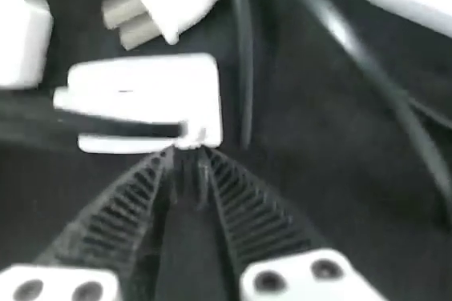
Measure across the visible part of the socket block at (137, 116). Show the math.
True span ≈ 3.6 cm
Opposite edges: (133, 56), (140, 152)
Span in the image = sqrt((140 - 133)^2 + (152 - 56)^2) = 96 px
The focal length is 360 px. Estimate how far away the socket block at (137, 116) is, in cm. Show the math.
Distance = focal length * true span / span in the image = 360 * 3.6 / 96 = 13.5 cm
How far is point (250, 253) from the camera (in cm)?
8.5
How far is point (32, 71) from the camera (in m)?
0.130
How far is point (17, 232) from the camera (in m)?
0.145
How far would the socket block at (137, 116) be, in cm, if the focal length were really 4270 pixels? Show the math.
Distance = focal length * true span / span in the image = 4270 * 3.6 / 96 = 160.1 cm
